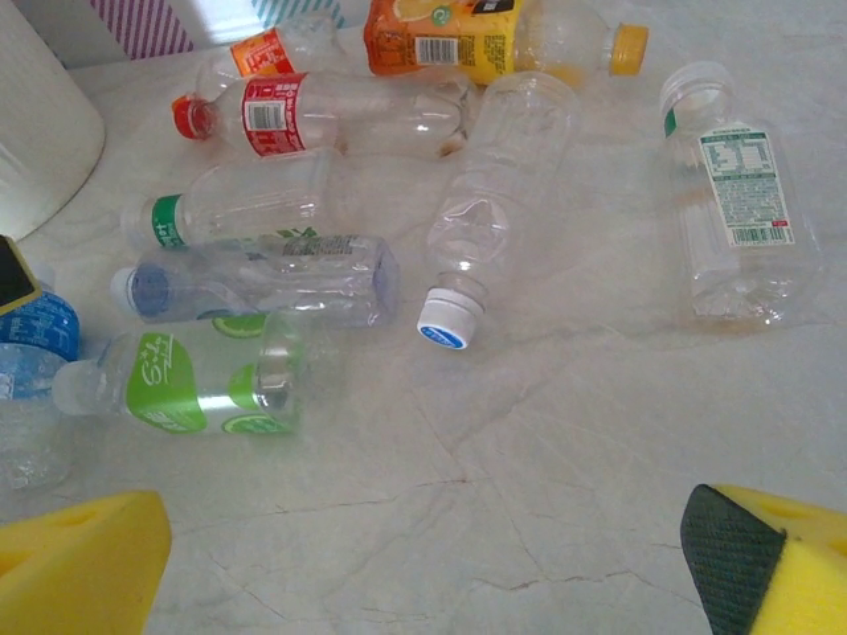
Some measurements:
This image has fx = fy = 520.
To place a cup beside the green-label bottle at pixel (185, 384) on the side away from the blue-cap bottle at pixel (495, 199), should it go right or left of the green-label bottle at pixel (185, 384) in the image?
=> Left
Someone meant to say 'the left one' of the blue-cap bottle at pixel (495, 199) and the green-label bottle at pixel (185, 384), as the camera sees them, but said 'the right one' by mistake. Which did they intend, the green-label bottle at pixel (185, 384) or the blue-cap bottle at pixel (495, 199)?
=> The green-label bottle
